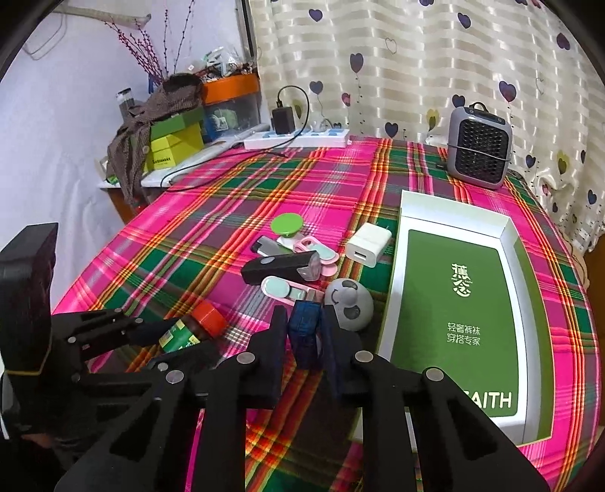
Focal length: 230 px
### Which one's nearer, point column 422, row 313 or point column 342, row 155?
Point column 422, row 313 is closer to the camera.

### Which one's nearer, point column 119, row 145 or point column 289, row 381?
Point column 289, row 381 is closer to the camera.

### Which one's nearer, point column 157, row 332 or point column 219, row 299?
Point column 157, row 332 is closer to the camera.

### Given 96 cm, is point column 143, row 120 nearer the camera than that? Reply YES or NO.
YES

